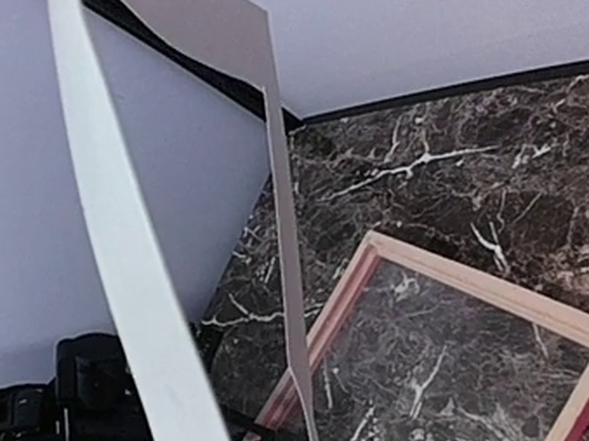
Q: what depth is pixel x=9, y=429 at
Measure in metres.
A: Approximately 0.506 m.
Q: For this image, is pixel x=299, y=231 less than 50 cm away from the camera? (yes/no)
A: No.
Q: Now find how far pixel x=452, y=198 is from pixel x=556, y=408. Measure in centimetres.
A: Approximately 26.1 cm.
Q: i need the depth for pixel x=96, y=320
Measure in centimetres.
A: Approximately 86.3 cm.
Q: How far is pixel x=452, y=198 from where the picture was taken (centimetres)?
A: Approximately 60.2 cm.
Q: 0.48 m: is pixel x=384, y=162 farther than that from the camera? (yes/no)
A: Yes.
